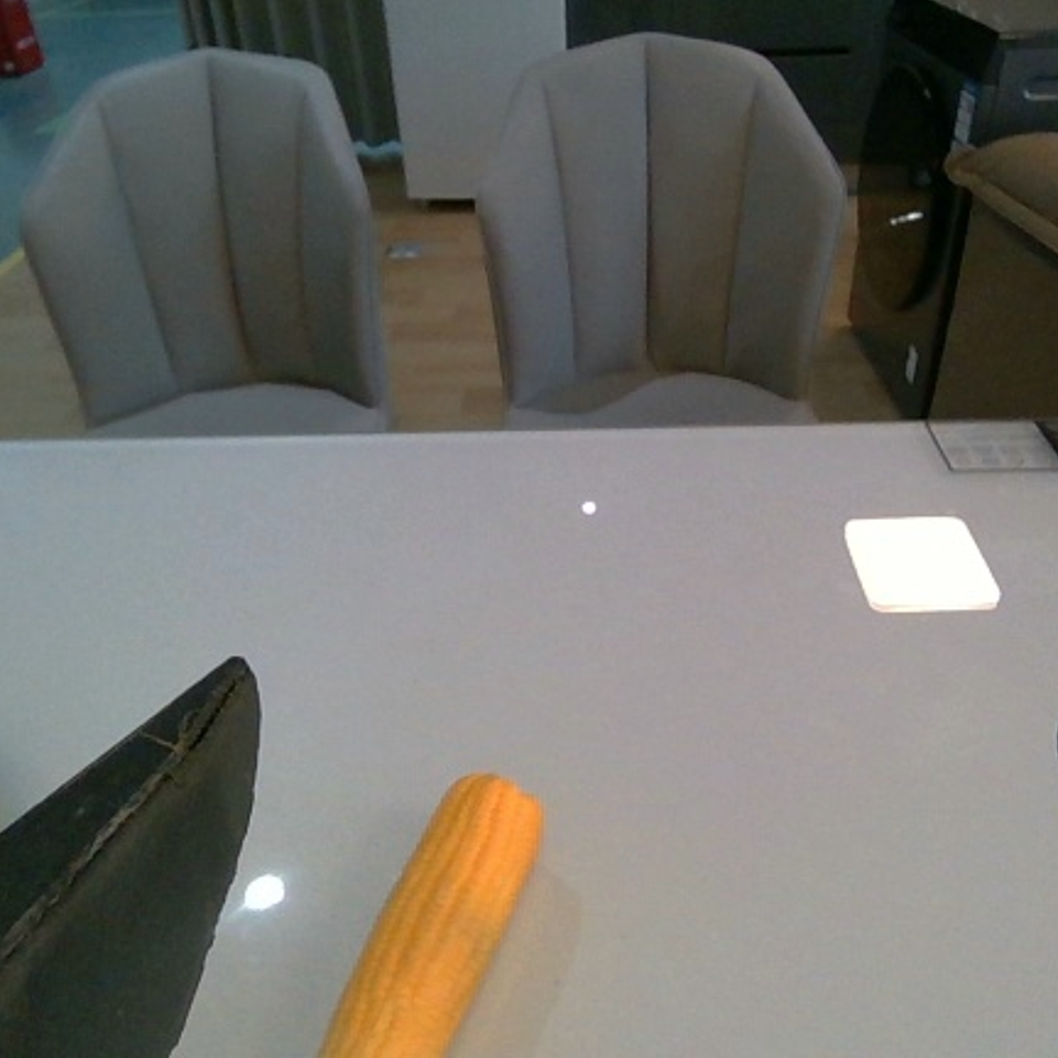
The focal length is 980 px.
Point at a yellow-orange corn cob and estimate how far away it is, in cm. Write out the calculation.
Pixel: (439, 912)
Endpoints: (384, 904), (492, 956)
Apparent span = sqrt((492 - 384)^2 + (956 - 904)^2) = 120 px
True span ≈ 4.9 cm
Depth = focal length * true span / apparent span = 980 * 4.9 / 120 = 40.0 cm
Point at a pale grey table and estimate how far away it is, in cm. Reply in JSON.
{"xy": [726, 691], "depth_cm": 57.5}
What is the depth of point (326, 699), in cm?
57.2
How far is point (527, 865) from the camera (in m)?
0.429
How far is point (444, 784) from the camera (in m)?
0.511
